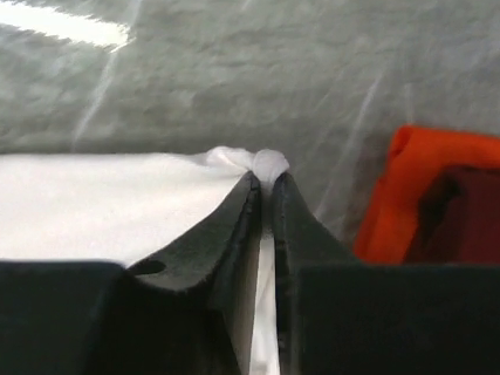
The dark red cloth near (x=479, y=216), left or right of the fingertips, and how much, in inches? Right: 3.1 inches
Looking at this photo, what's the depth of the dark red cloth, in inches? 6.7 inches
